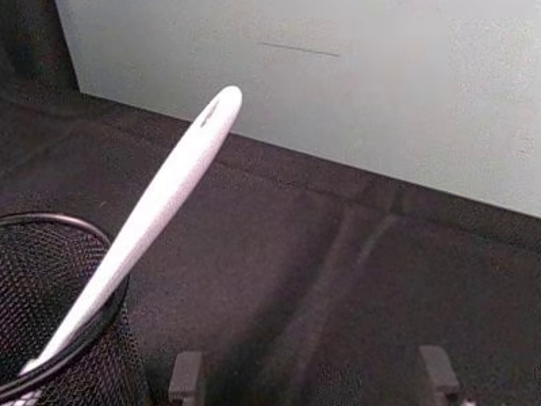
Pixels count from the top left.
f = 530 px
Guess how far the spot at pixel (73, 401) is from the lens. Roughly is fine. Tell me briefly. Around 181 millimetres.
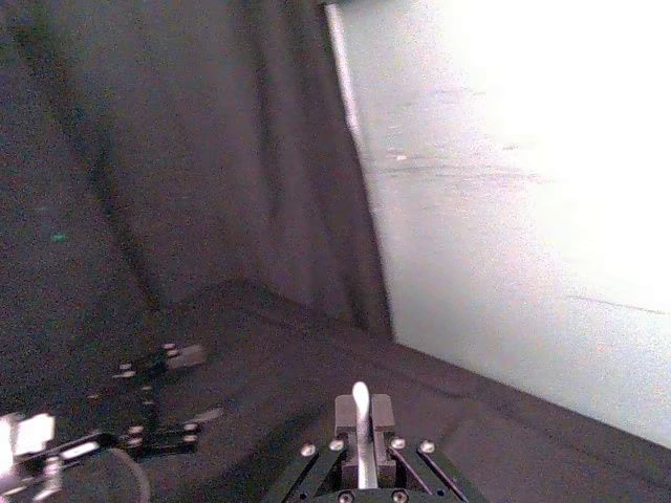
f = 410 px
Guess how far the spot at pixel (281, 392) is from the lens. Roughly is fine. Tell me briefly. Around 514 millimetres.
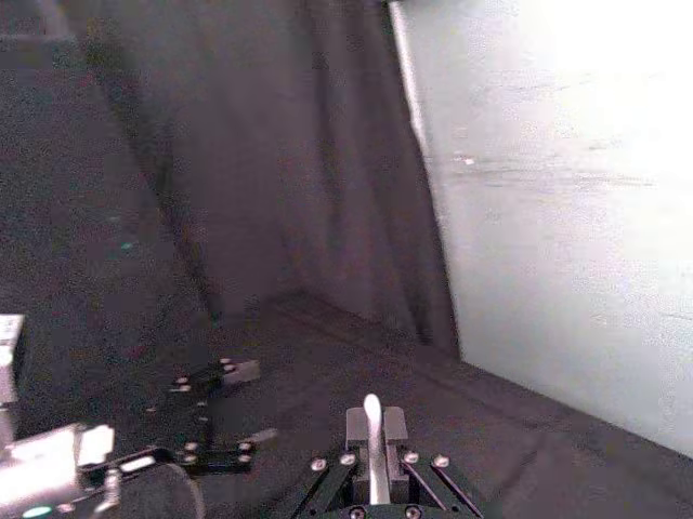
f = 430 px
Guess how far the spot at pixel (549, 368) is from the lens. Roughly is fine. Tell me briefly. Around 807 millimetres.
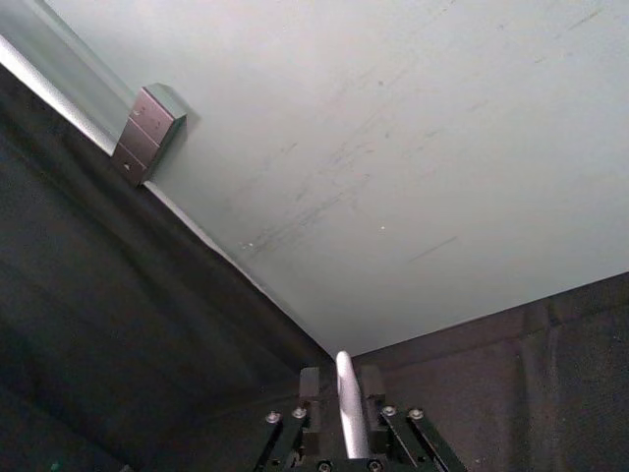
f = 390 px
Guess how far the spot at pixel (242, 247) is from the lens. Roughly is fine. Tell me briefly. Around 976 millimetres.
